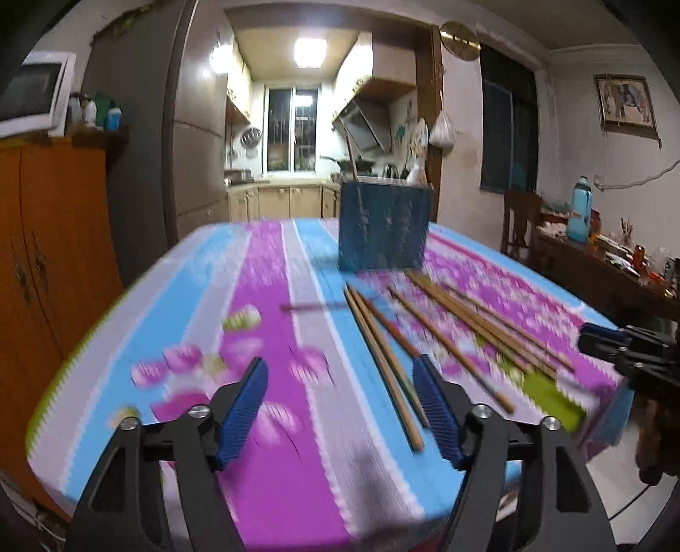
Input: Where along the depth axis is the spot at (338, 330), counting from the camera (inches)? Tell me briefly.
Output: The distance between the lens and the spot at (338, 330) is 10.2 in.
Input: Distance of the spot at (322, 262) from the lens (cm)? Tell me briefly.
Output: From the lens, the spot at (322, 262) is about 43.5 cm away.
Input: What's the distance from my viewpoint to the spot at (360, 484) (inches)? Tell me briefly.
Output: The spot at (360, 484) lies at roughly 4.6 in from the camera.
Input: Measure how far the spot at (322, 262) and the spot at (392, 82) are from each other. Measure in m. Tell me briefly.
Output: The 3D distance between the spot at (322, 262) and the spot at (392, 82) comes to 1.877 m.
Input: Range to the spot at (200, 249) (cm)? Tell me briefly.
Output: The spot at (200, 249) lies at roughly 49.6 cm from the camera.
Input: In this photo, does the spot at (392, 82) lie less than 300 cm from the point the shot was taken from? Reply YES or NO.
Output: YES
